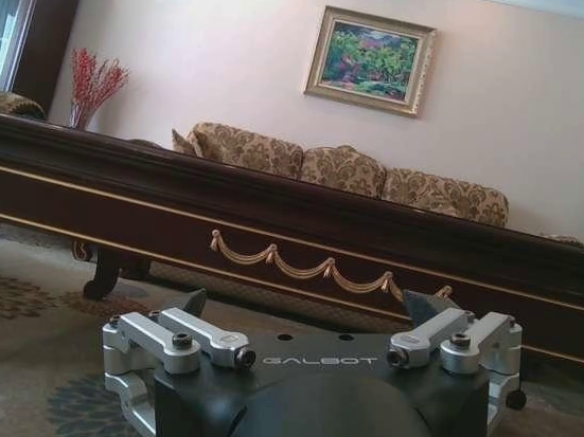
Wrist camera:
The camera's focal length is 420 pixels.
Q1. Could a parallel gripper set to 0.55 m close around the framed painting? Write 1 for yes and 0 for no.
A1. 0

Q2. how far away is the framed painting from the camera in this shot
Measure in m. Tell me briefly.
A2. Estimated at 2.91 m.

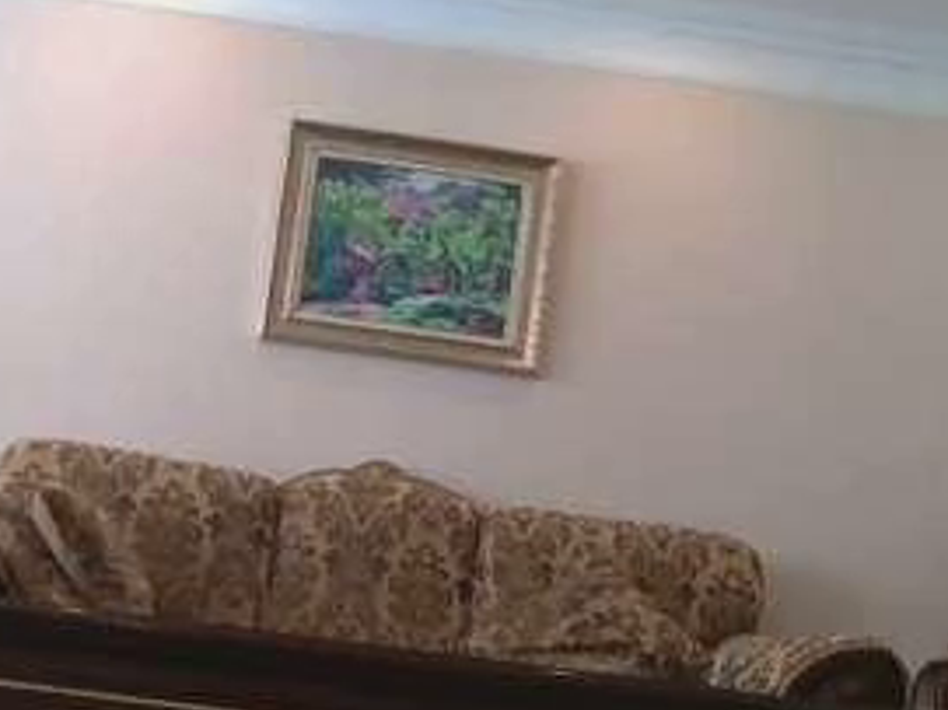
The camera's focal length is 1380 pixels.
Q3. Could a parallel gripper set to 1.2 m close around the painting? Write 1 for yes and 0 for no.
A3. 1

Q4. how far away is the painting from the camera in this shot
Measure in m. Tell me briefly.
A4. Estimated at 3.96 m.

